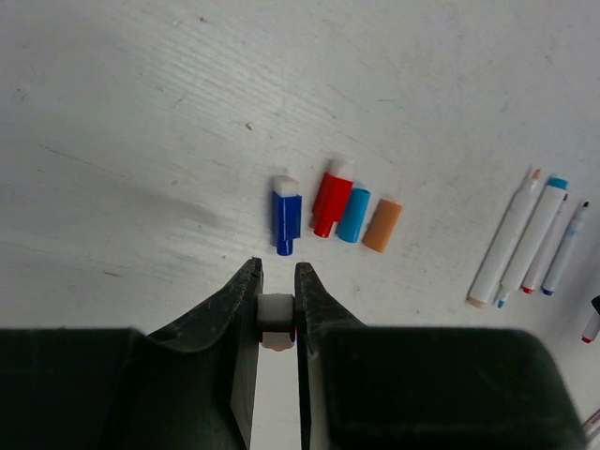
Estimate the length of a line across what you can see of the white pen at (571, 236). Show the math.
True size ~ 8.7 cm
Edge pixels: (546, 294), (587, 201)
Size in the image = sqrt((587 - 546)**2 + (294 - 201)**2) = 102 px
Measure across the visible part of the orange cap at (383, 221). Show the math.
True size ~ 3.1 cm
Edge pixels: (371, 249), (392, 201)
Size in the image = sqrt((392 - 371)**2 + (249 - 201)**2) = 52 px
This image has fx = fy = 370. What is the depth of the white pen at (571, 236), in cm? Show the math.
Depth = focal length * true size / size in the image = 370 * 8.7 / 102 = 31.6 cm
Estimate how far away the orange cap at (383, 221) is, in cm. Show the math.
Depth = focal length * true size / size in the image = 370 * 3.1 / 52 = 22.1 cm
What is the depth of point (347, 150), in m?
0.200
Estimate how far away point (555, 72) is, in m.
0.242
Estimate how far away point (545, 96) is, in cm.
24.6
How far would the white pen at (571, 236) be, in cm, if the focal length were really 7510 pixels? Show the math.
Depth = focal length * true size / size in the image = 7510 * 8.7 / 102 = 640.6 cm
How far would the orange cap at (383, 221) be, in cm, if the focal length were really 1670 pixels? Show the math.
Depth = focal length * true size / size in the image = 1670 * 3.1 / 52 = 99.6 cm
